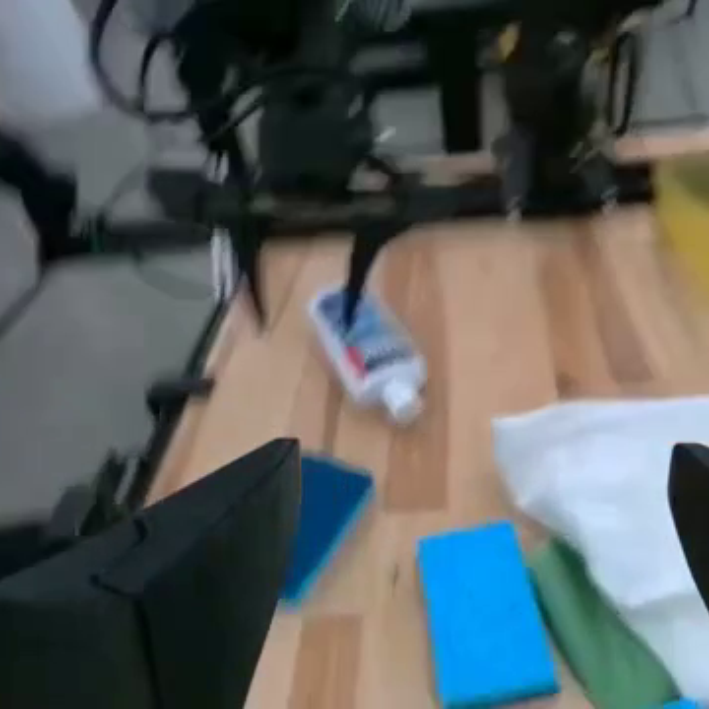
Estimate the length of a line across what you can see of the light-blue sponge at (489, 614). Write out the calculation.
True size ~ 6.2 cm
Edge pixels: (430, 627), (537, 605)
Apparent size = sqrt((537 - 430)**2 + (627 - 605)**2) = 109 px
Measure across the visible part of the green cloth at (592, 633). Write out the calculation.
True size ~ 3.9 cm
Edge pixels: (564, 655), (618, 614)
Apparent size = sqrt((618 - 564)**2 + (655 - 614)**2) = 68 px
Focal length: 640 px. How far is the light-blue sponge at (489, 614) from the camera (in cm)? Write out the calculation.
Distance from the camera = focal length * true size / apparent size = 640 * 6.2 / 109 = 36.4 cm
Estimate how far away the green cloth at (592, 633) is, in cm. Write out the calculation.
Distance from the camera = focal length * true size / apparent size = 640 * 3.9 / 68 = 36.7 cm
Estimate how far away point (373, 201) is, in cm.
39.9
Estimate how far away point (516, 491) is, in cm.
42.8
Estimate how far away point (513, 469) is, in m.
0.43
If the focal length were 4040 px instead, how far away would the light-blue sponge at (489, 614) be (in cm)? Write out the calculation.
Distance from the camera = focal length * true size / apparent size = 4040 * 6.2 / 109 = 229.8 cm
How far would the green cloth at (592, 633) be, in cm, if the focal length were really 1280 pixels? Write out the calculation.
Distance from the camera = focal length * true size / apparent size = 1280 * 3.9 / 68 = 73.4 cm
